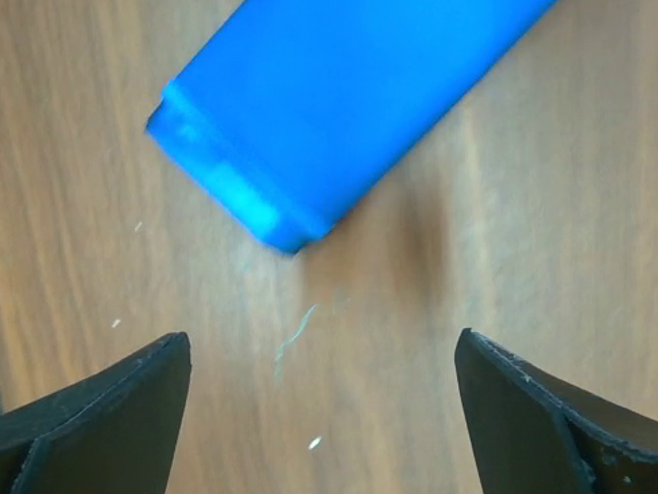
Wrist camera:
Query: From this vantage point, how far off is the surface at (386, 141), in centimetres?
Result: 20.5
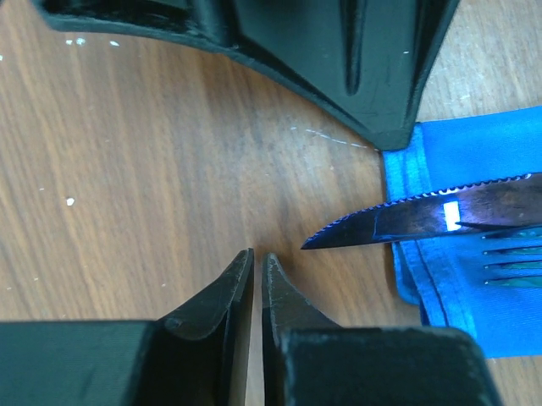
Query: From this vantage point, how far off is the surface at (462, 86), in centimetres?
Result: 13.1
